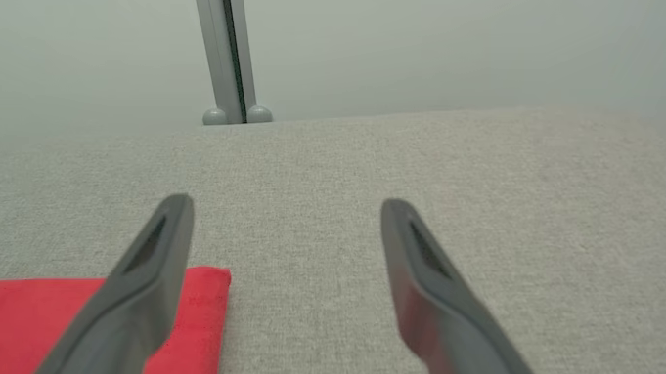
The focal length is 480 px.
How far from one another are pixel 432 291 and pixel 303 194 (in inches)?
10.19

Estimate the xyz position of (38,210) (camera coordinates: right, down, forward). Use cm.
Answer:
(-21.5, 1.7, 33.2)

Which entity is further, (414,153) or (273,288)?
(414,153)

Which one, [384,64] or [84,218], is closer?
[84,218]

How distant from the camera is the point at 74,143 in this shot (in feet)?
1.426

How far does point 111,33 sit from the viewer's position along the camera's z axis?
661 millimetres

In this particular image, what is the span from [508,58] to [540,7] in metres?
0.076

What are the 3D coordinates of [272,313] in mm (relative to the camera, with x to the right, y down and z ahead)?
(-32, 67, 250)

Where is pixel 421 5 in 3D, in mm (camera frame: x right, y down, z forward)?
(117, -245, 652)

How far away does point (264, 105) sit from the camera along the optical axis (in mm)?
735

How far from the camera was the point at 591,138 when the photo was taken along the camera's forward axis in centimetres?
40.3

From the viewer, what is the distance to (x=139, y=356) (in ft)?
0.237

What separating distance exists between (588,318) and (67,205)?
13.30 inches

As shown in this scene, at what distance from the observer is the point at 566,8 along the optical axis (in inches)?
25.94

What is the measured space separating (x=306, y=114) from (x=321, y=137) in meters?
0.332

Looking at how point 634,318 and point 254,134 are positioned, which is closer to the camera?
point 634,318

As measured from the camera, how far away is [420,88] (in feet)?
2.370

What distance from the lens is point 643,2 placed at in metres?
0.655

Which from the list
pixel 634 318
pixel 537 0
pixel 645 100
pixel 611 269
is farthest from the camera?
pixel 645 100

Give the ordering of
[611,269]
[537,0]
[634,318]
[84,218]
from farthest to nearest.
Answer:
[537,0]
[84,218]
[611,269]
[634,318]

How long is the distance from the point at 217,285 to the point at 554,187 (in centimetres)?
23.9

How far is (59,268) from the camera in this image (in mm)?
280

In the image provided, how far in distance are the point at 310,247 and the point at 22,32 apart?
62.4 centimetres
